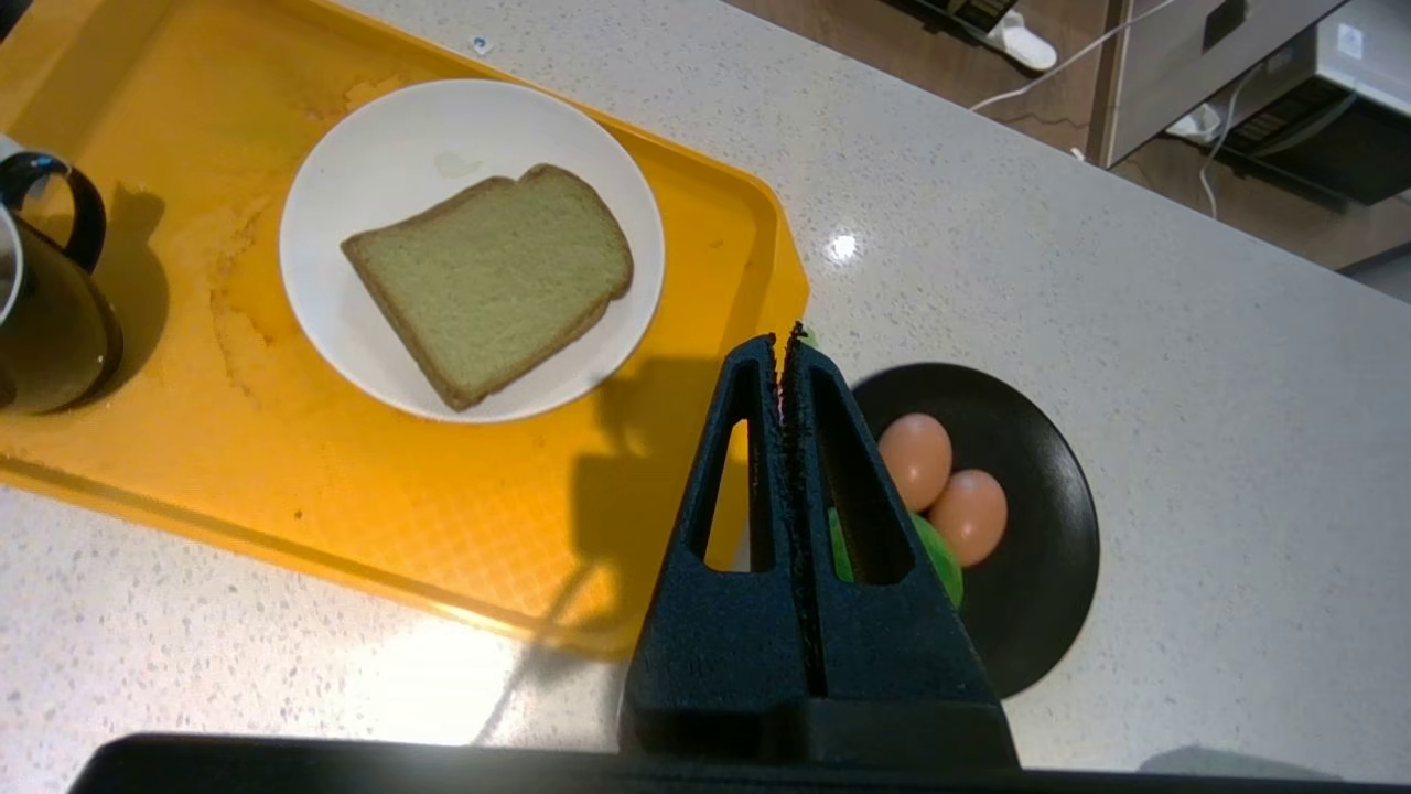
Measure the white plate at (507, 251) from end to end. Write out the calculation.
Real size ≈ 20.1 cm
Edge pixels: (280, 251), (664, 251)
Size in pixels = 664 - 280 = 384 px
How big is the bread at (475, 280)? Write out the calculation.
Real size ≈ 13.2 cm
Edge pixels: (396, 331), (601, 201)
Size in pixels = sqrt((601 - 396)^2 + (331 - 201)^2) = 243 px
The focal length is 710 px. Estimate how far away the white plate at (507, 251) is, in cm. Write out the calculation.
Depth = focal length * real size / size in pixels = 710 * 20.1 / 384 = 37.2 cm
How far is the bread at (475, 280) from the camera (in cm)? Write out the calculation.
Depth = focal length * real size / size in pixels = 710 * 13.2 / 243 = 38.6 cm
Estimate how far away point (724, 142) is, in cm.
45.6
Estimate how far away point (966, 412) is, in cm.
44.4
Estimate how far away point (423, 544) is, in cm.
36.4
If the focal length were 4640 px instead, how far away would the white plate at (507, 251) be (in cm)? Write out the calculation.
Depth = focal length * real size / size in pixels = 4640 * 20.1 / 384 = 242.9 cm
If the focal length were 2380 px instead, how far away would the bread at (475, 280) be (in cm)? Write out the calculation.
Depth = focal length * real size / size in pixels = 2380 * 13.2 / 243 = 129.3 cm
